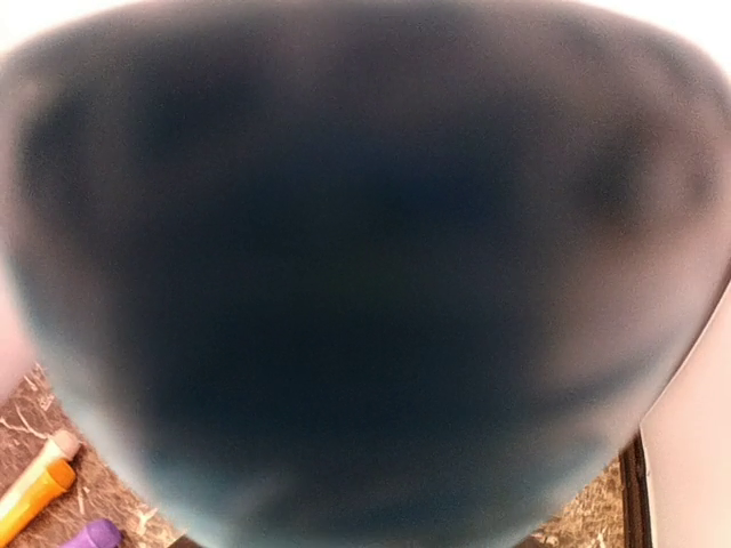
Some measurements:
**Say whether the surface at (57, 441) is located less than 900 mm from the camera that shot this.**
yes

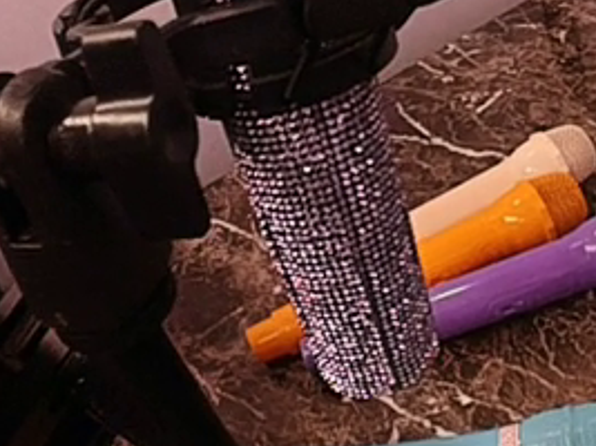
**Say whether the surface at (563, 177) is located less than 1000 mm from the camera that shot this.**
yes

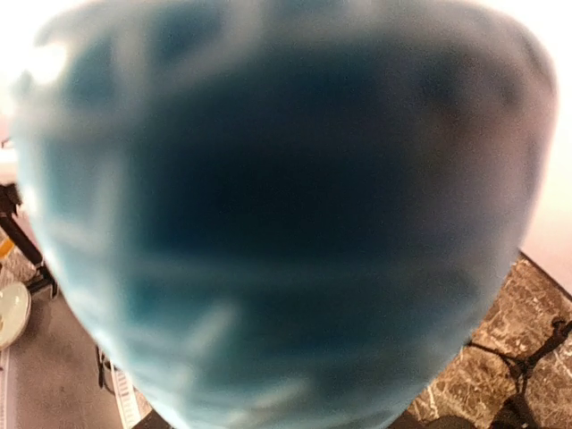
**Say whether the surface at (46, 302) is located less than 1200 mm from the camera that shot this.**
yes

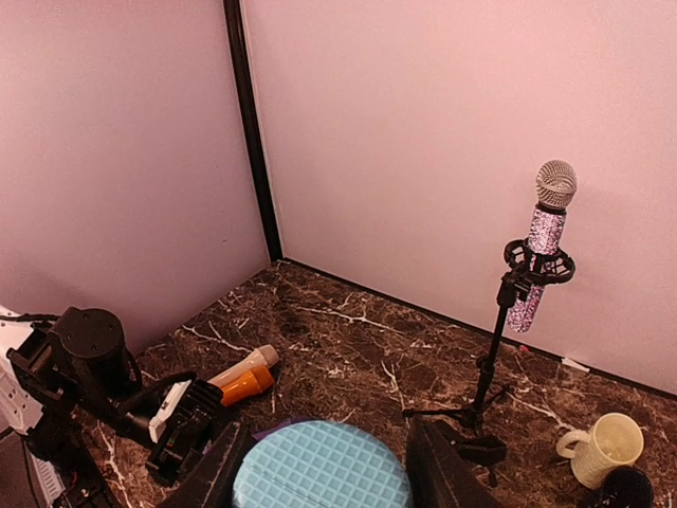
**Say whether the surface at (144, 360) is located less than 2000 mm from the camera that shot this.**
yes

